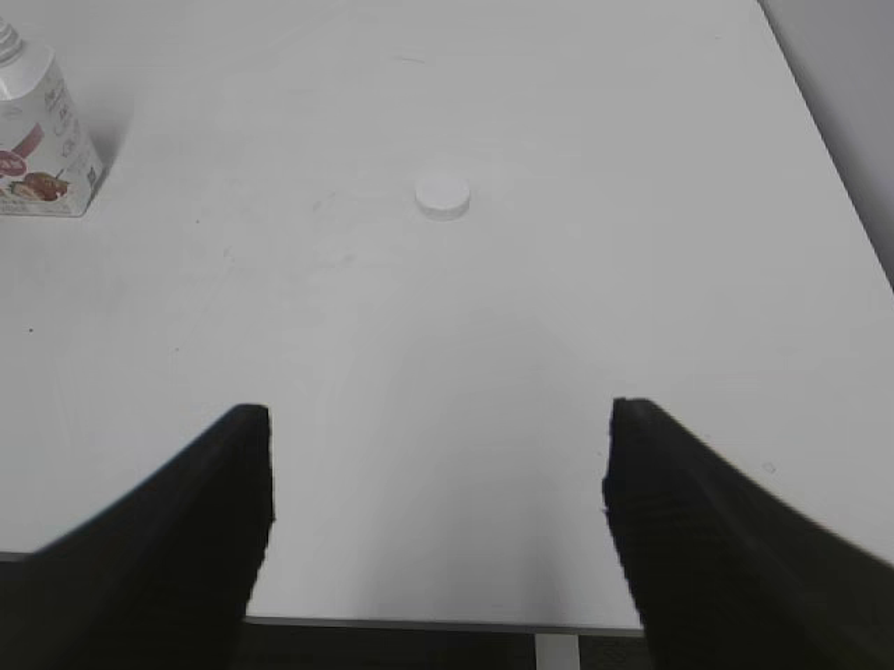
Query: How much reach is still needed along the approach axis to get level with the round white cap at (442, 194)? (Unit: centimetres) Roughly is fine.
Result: Around 37 centimetres to go.
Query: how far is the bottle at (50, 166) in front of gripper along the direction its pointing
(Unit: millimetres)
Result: The bottle at (50, 166) is 329 millimetres ahead.
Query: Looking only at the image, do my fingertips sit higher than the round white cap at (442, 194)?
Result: No.
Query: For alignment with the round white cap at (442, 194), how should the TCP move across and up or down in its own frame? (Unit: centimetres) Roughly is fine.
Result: Shift 1 centimetre to the right and 5 centimetres down.
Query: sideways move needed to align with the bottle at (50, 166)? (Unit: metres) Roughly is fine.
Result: Close to 0.23 metres to the left.
